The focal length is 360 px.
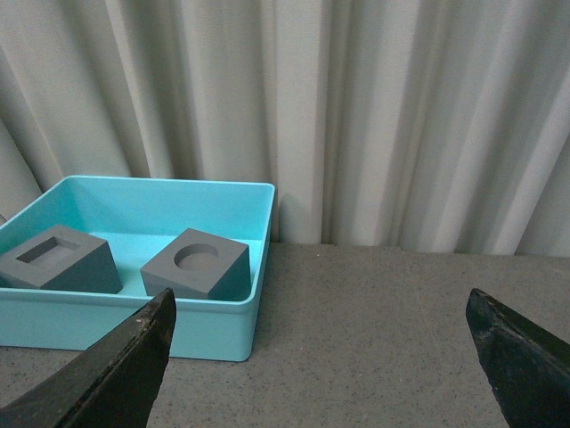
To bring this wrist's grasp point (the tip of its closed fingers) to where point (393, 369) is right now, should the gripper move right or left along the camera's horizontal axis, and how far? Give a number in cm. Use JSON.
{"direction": "right", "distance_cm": 10.8}

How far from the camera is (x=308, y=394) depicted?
1.164ft

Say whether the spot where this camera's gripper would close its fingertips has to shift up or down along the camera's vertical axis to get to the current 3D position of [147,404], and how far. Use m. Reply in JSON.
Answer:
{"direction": "down", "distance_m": 0.022}

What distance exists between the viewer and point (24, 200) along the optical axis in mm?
548

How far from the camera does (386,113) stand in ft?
1.500

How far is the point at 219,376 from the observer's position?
1.213 ft

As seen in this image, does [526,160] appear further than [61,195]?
No

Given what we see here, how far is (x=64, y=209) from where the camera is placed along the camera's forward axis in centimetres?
52.6

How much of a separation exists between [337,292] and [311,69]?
287mm

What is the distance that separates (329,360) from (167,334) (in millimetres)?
331

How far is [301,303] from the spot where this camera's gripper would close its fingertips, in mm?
371

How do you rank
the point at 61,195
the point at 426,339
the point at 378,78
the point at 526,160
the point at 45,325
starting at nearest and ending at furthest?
the point at 45,325 < the point at 426,339 < the point at 378,78 < the point at 526,160 < the point at 61,195

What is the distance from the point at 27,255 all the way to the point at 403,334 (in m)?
0.454

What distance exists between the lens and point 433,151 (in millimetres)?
512

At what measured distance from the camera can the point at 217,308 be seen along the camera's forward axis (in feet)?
1.067

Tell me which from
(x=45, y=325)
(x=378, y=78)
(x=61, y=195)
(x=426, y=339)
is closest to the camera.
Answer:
(x=45, y=325)

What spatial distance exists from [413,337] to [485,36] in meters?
0.362

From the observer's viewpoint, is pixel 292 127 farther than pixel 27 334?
Yes

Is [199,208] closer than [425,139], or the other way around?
[425,139]

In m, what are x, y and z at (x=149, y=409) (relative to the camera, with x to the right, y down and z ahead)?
(-0.033, 0.046, 0.085)

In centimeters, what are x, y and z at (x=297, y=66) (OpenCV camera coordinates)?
(1.5, -18.3, 42.7)

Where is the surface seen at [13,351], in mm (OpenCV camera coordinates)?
(-304, 149, 392)

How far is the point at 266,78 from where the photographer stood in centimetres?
46.8

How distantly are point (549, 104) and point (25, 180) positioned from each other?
0.743 metres

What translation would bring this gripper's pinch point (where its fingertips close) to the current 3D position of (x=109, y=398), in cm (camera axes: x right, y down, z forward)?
(-4.2, 1.2, -3.2)

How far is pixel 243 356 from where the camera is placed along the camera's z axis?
37.6 centimetres

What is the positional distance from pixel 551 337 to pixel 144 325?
0.091 metres
